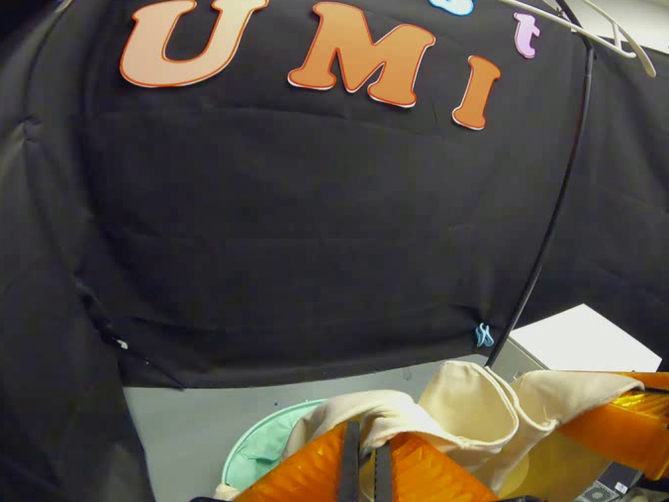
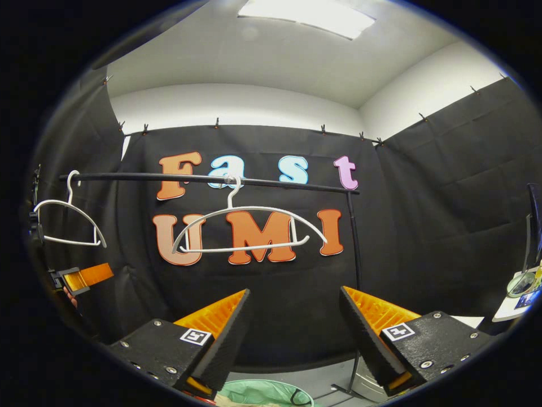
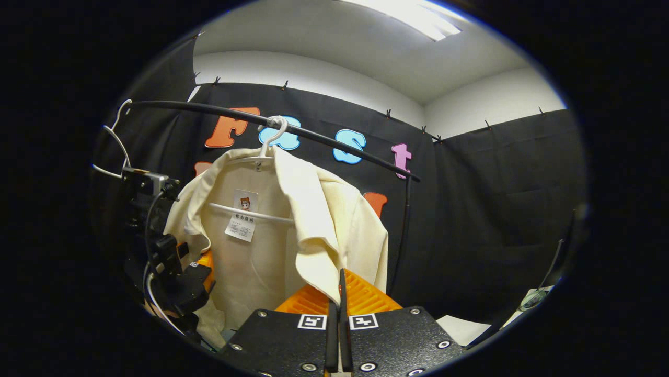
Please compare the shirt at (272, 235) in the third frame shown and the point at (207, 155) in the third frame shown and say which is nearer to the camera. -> shirt at (272, 235) in the third frame shown
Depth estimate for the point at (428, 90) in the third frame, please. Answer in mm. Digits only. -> 1674
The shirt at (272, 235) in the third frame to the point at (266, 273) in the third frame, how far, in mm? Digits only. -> 69
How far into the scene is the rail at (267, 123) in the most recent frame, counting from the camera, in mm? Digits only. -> 273
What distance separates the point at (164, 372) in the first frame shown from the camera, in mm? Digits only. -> 871
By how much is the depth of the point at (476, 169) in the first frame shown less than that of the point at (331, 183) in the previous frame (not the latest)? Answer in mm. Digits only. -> 338
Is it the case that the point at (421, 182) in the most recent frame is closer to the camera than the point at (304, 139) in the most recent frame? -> No
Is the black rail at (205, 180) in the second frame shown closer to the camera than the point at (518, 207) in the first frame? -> Yes
